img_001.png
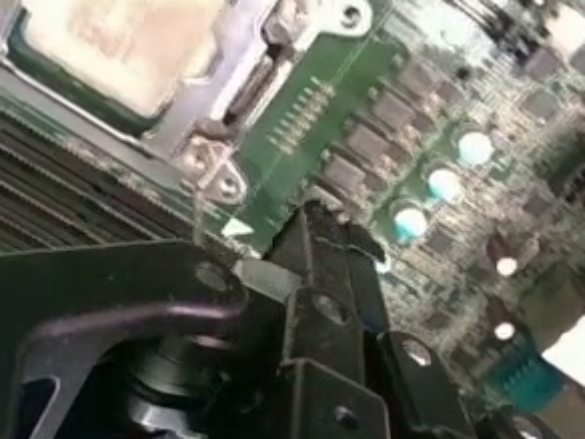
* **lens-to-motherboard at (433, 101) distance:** 209 millimeters.
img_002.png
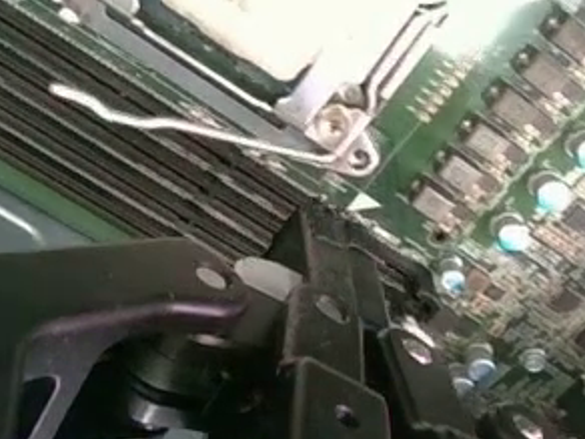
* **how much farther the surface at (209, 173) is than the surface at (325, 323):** 97 millimeters.
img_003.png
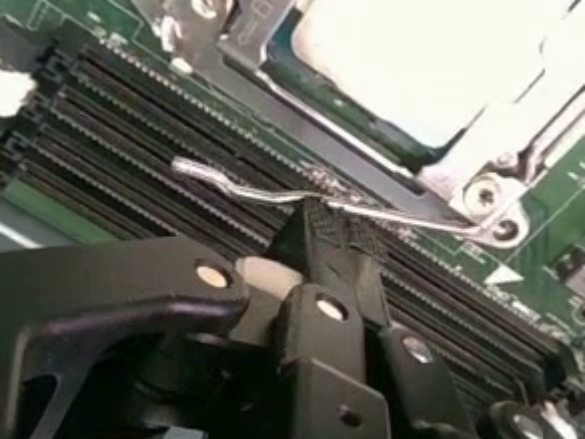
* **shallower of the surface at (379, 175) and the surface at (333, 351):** The surface at (333, 351).
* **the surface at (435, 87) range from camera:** 158 millimeters.
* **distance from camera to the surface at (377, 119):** 166 millimeters.
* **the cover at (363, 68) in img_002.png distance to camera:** 195 millimeters.
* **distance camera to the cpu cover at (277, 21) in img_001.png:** 199 millimeters.
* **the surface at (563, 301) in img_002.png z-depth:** 229 millimeters.
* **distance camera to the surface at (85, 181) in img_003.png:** 178 millimeters.
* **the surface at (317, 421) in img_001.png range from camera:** 86 millimeters.
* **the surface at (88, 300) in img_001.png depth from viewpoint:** 91 millimeters.
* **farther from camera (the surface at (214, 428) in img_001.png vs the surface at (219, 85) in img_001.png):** The surface at (219, 85) in img_001.png.
